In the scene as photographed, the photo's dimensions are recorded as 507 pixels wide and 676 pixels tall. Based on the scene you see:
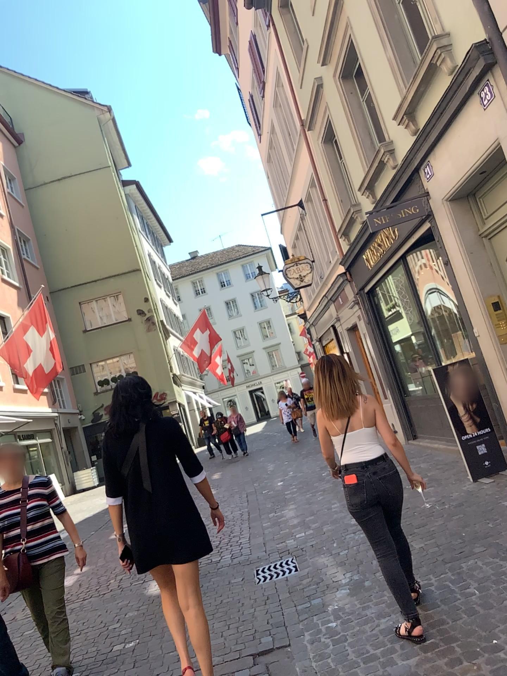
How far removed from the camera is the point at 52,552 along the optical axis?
12.1 feet

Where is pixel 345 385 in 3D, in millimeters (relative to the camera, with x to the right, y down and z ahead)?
(517, 279, 3197)

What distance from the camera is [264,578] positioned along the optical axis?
4523 mm

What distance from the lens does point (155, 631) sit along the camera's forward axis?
4164mm

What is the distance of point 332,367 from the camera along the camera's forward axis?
3234 millimetres

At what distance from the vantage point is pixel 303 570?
14.7 feet

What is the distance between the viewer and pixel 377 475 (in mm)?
3092

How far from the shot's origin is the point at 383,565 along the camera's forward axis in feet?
10.1

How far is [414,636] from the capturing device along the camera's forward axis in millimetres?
2885

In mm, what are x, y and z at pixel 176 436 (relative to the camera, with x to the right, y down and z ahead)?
(-425, 546, 3100)

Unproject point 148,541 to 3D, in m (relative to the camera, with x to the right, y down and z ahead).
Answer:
(-0.54, 1.04, 2.87)

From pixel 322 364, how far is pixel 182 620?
1572 millimetres

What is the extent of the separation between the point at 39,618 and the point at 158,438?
1774 millimetres

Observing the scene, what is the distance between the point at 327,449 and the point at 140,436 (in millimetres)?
1080

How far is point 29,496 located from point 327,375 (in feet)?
7.03

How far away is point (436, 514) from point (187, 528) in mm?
2830

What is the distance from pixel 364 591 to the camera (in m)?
3.76
